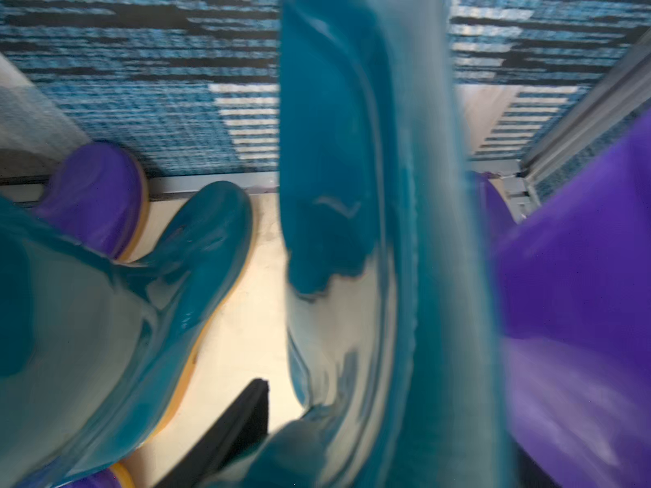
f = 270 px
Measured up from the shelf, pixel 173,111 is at 7 cm.
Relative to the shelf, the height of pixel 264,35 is 14 cm.
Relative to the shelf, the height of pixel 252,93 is 9 cm.
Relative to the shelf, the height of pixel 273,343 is 0 cm.
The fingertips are 21 cm off the shelf.
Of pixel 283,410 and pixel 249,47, pixel 249,47 is higher.
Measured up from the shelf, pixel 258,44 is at 14 cm.
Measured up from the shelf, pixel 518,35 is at 16 cm.
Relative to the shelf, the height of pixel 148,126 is 5 cm.
